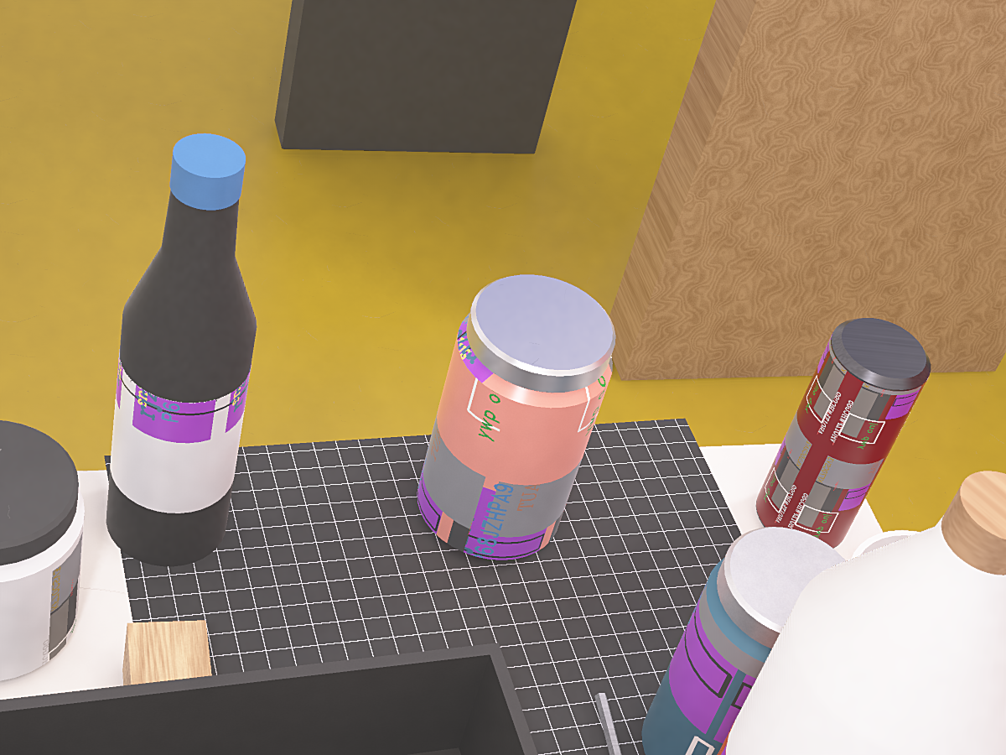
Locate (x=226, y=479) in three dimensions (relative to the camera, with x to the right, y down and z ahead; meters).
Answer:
(-0.133, 0.049, 0.831)

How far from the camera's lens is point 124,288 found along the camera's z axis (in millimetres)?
2258

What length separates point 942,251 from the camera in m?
2.300

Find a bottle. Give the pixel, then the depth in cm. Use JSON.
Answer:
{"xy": [184, 369], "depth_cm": 75.9}

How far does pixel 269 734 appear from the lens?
0.752 metres

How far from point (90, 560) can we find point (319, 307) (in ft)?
4.854

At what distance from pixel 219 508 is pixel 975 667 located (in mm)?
409

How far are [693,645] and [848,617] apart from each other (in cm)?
20.0

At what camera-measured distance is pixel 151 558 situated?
0.846m

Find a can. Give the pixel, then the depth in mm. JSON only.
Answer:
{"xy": [843, 429], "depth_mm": 884}

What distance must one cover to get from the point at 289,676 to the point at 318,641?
110mm

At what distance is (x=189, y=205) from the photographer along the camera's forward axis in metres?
0.717

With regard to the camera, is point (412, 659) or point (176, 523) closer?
point (412, 659)

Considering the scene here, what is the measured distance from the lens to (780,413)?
7.721ft

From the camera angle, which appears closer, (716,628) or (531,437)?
(716,628)

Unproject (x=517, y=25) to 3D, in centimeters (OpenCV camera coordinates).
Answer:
(2.1, -50.7, 248.6)

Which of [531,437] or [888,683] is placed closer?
[888,683]

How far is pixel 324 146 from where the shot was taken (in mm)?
2555

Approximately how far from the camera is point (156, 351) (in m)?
0.756
